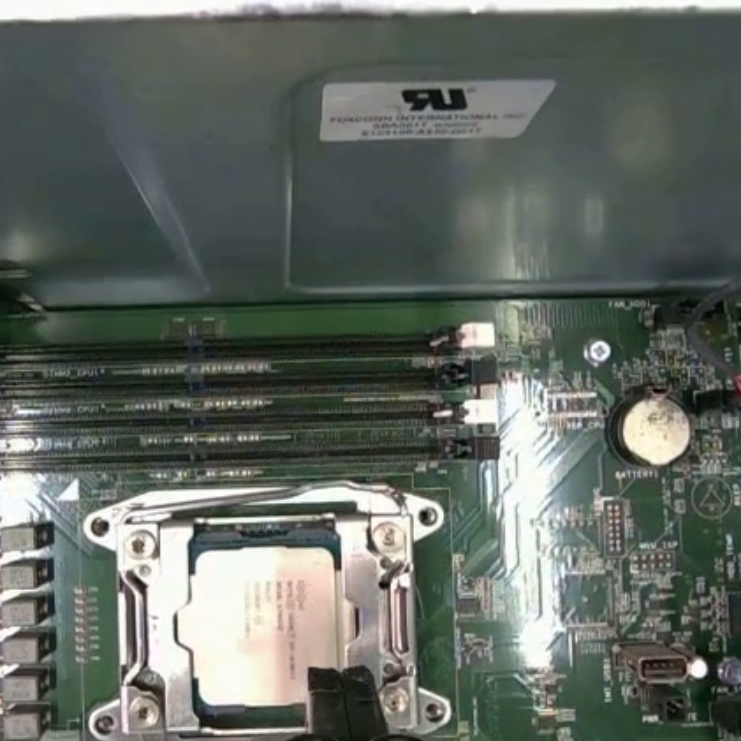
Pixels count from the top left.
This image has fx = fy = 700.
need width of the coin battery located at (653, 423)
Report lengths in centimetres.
2.4 cm

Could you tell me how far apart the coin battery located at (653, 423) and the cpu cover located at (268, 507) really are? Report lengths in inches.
4.5 in

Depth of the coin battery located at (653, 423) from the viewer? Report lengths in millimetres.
199 mm

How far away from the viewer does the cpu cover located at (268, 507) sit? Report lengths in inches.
7.8 in

